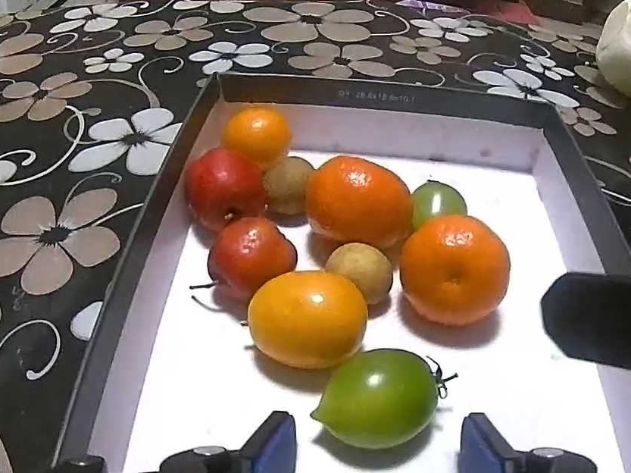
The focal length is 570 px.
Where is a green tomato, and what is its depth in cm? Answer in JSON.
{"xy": [377, 399], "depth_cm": 16.0}
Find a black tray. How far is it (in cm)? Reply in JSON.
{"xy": [108, 319], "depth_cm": 15.2}
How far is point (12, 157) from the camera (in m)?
0.26
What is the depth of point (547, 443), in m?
0.18
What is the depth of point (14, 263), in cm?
21.0
